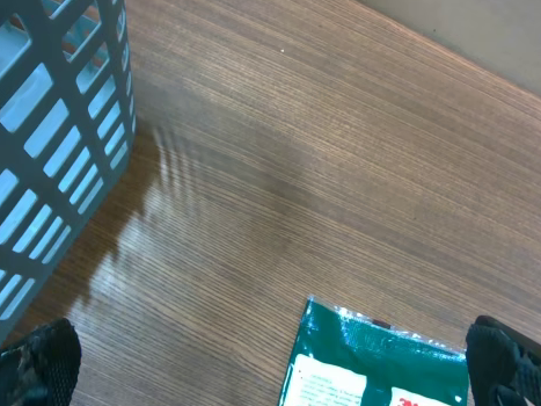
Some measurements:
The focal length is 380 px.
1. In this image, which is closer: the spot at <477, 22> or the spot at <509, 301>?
spot at <509, 301>
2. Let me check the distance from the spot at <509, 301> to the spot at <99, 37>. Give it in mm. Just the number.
359
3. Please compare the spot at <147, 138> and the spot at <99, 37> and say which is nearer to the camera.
spot at <99, 37>
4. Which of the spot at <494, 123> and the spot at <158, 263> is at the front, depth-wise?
spot at <158, 263>
